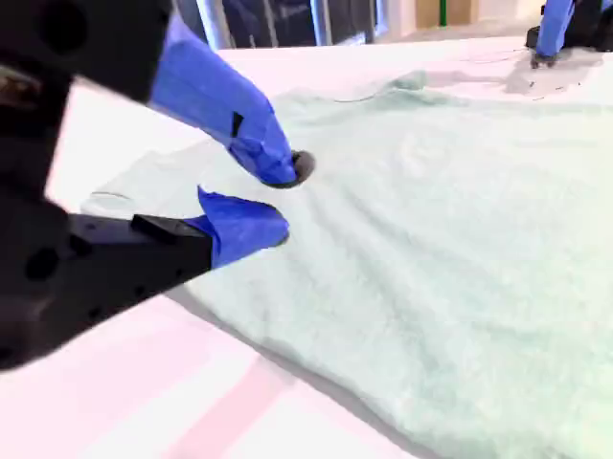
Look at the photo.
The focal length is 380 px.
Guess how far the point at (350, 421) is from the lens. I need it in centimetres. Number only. 17.9
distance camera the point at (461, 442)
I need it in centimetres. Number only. 16.3
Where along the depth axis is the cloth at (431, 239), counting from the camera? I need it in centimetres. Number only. 26.5
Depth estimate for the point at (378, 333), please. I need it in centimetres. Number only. 21.4
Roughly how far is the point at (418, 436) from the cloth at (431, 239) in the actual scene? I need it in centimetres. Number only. 13.5
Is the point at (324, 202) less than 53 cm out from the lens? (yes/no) Yes
